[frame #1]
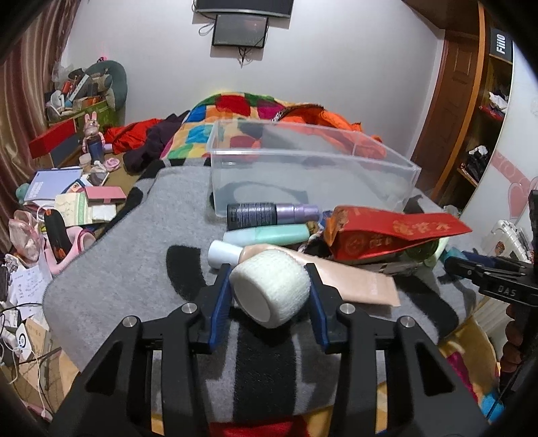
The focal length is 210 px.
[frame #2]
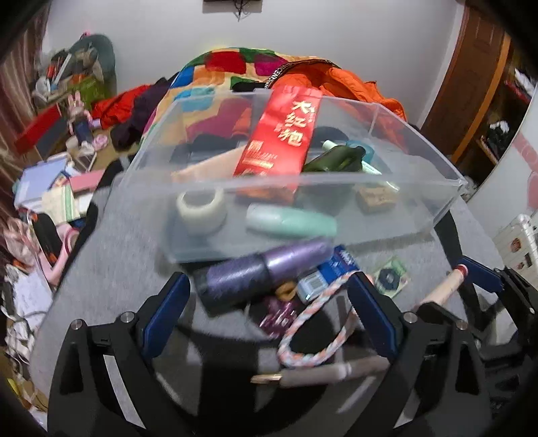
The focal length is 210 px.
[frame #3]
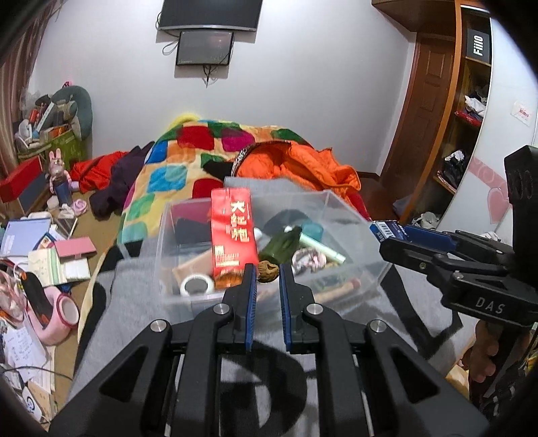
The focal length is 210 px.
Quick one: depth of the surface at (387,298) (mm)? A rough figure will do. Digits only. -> 239
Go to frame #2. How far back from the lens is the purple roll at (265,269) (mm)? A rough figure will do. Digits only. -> 114
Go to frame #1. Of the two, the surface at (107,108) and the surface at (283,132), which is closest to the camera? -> surface at (283,132)
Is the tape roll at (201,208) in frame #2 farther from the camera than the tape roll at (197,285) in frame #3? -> No
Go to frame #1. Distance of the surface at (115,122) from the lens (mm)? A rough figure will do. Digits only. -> 1274
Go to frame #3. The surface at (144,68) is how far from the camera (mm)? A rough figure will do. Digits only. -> 1046
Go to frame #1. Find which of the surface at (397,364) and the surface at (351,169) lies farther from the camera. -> surface at (351,169)
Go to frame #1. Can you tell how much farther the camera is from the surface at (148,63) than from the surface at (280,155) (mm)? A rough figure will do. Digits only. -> 936
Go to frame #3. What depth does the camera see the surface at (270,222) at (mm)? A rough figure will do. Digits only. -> 321
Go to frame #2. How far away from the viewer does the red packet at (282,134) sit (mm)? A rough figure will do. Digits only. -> 182
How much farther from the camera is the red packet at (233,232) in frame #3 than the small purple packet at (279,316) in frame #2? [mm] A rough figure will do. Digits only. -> 142
